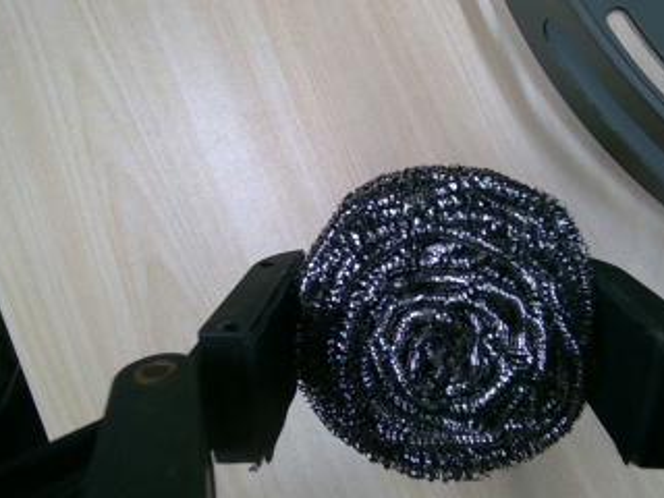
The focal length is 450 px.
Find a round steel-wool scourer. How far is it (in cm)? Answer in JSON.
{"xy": [447, 274], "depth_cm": 6.4}
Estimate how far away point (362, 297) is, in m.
0.067
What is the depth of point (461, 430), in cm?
6.6
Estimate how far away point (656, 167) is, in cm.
14.7
